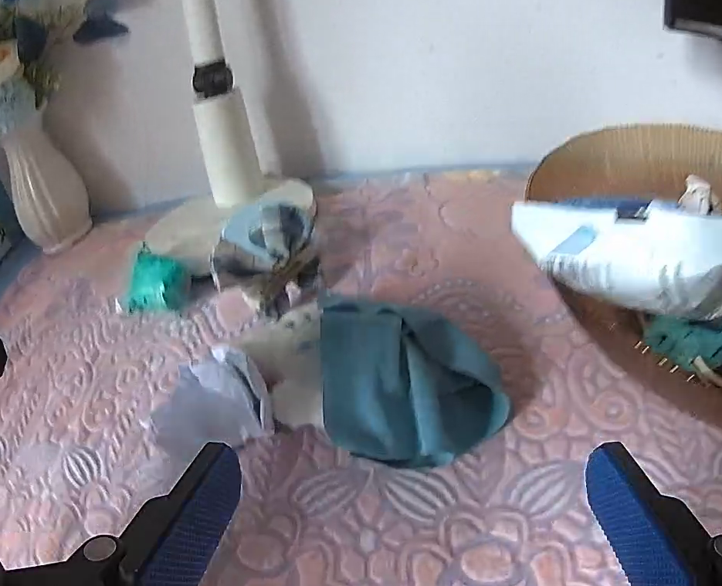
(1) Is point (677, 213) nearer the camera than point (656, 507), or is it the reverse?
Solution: point (656, 507)
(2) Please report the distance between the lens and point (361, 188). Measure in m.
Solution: 0.425 m
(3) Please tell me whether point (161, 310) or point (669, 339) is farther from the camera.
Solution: point (161, 310)
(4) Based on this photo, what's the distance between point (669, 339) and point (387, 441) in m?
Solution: 0.151 m
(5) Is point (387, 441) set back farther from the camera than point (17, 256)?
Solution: no
